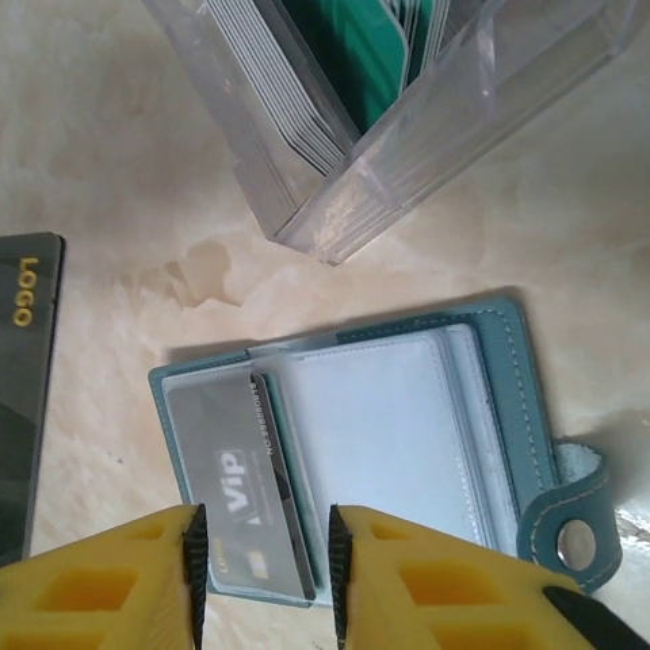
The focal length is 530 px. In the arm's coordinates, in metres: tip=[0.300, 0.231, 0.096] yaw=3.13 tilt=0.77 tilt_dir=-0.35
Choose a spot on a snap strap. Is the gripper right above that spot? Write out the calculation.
Snap strap: at (570, 522)
Going straight down, the gripper lands at: (451, 412)
Gap right in the picture: about 0.034 m
Gap up in the picture: about -0.014 m
Picture right, in the arm's axes = (cos(yaw), sin(yaw)) = (cos(3.13), sin(3.13)) = (-1.000, 0.012)
Picture up, in the arm's axes = (-sin(yaw), cos(yaw)) = (-0.012, -1.000)
Move = gap right * picture right + gap up * picture up = 0.034 * (-1.000, 0.012) + (-0.014) * (-0.012, -1.000) = (-0.034, 0.014) m
New position = tip + move = (0.300, 0.231) + (-0.034, 0.014) = (0.266, 0.245) m
Length of the move = sqrt((-0.034)^2 + 0.014^2) = 0.037 m
Lined up (within 0.02 m)? 0.037 >= 0.02, so no
